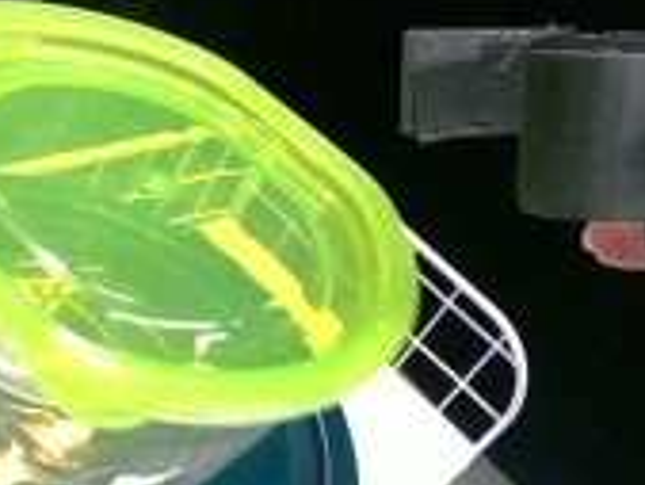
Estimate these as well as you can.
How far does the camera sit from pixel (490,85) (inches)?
7.6 in, roughly.
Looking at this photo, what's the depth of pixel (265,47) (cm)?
Somewhere near 143.9 cm.
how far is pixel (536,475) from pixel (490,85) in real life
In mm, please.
roughly 1332 mm
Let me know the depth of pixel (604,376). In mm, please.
Approximately 1292 mm.
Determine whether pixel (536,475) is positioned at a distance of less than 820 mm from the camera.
No.
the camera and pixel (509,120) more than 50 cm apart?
No.
